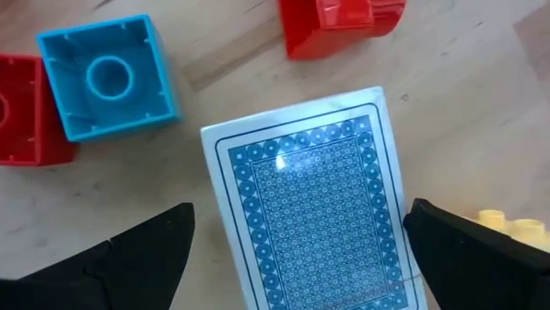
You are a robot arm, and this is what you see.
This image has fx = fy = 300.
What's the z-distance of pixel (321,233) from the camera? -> 10.4 cm
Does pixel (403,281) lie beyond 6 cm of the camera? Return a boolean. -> true
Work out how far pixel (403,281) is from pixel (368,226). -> 2.6 cm
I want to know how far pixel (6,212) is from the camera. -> 10.5 cm
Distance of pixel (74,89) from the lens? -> 8.8 cm
